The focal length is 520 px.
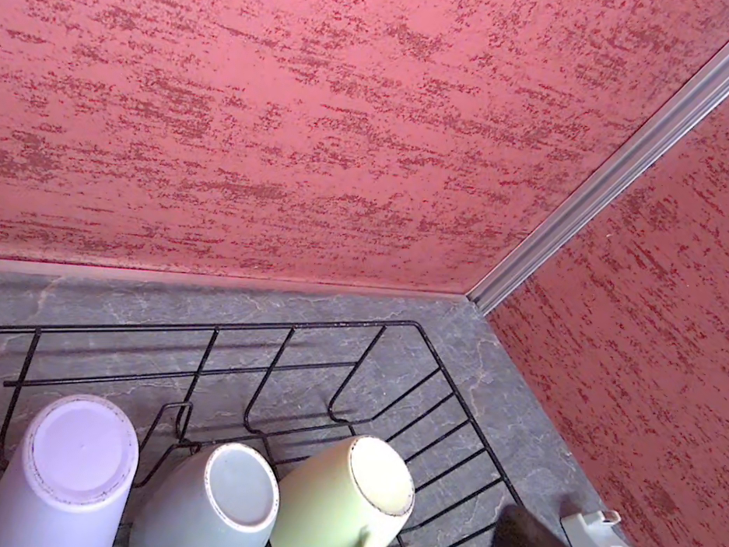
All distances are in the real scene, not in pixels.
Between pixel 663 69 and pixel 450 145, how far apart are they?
28.4 cm

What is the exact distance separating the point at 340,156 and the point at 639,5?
0.34m

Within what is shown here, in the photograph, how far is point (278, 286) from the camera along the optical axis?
0.67m

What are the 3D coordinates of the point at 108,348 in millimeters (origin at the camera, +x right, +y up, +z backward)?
(-245, -69, -465)

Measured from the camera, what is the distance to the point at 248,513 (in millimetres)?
321

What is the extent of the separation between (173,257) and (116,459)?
13.85 inches

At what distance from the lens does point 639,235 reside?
84.3 centimetres

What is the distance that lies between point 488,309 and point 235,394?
1.866ft

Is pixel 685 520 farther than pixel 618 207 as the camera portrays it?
No

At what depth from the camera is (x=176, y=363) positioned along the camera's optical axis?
19.87 inches

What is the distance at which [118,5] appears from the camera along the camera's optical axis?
0.34 metres

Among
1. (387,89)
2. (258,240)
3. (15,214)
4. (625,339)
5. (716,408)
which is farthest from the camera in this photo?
(625,339)

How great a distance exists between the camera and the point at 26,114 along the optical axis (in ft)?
1.21

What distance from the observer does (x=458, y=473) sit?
66.2cm

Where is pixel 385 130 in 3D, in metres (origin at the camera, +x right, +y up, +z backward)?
(0.016, 0.144, -0.576)

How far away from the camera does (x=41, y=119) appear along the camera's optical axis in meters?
0.38

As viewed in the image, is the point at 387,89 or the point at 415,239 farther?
the point at 415,239

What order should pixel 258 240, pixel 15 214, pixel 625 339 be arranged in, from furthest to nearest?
pixel 625 339 → pixel 258 240 → pixel 15 214

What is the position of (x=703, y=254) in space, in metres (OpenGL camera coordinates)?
(0.408, 0.027, -0.792)

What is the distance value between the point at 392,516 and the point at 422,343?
0.40 metres

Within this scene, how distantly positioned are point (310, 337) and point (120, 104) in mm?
349

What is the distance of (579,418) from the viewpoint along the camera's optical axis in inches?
35.01

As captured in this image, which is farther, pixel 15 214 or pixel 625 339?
pixel 625 339
